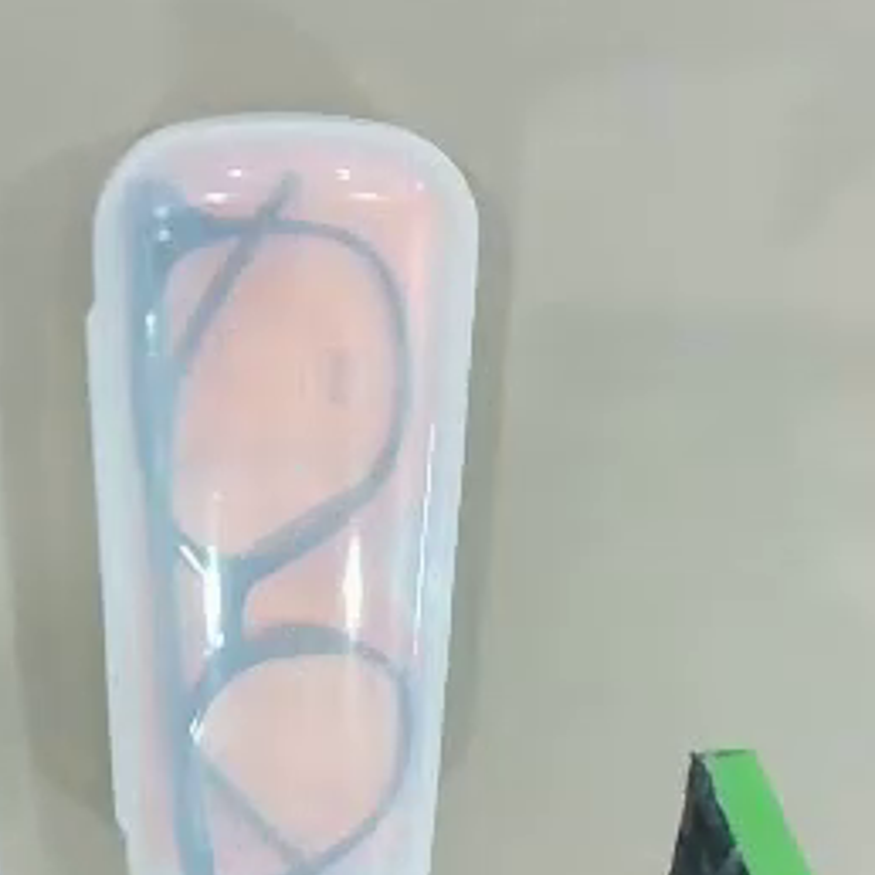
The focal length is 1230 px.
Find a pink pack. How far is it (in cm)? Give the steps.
Pixel: (276, 530)
Edge pixels: (96, 535), (455, 552)
Size in pixels = sqrt((455 - 96)^2 + (552 - 535)^2) = 359 px
True size: about 6.9 cm
Depth = focal length * true size / size in pixels = 1230 * 6.9 / 359 = 23.6 cm
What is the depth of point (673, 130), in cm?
21.1
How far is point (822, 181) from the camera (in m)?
0.22
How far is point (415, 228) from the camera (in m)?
0.21
